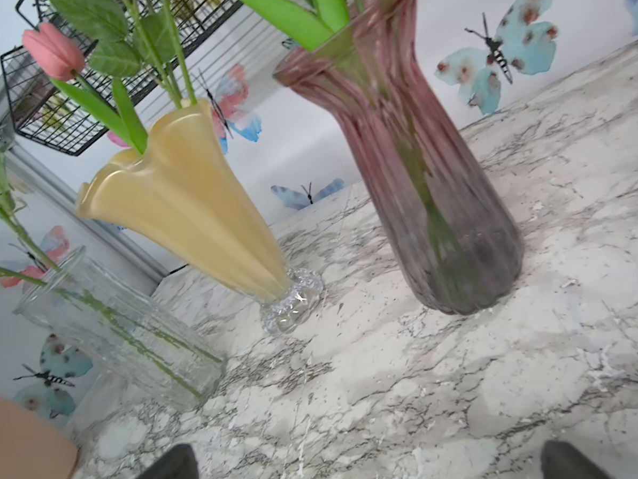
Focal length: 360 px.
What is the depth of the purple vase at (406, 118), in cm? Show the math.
Real span ≈ 20.2 cm
Endpoints: (347, 27), (513, 284)
Span in pixels = √((513 - 347)² + (284 - 27)²) = 306 px
Distance from the camera = focal length × real span / span in pixels = 360 × 20.2 / 306 = 23.8 cm
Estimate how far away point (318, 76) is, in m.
0.192
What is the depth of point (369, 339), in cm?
34.2
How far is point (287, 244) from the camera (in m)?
0.579
